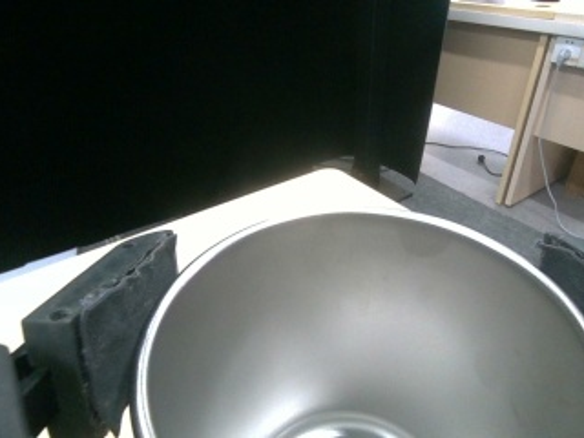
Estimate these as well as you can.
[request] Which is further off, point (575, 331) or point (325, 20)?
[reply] Point (325, 20) is more distant.
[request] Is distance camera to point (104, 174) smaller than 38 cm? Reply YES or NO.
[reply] NO
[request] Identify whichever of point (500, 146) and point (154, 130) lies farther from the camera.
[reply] It would be point (500, 146).
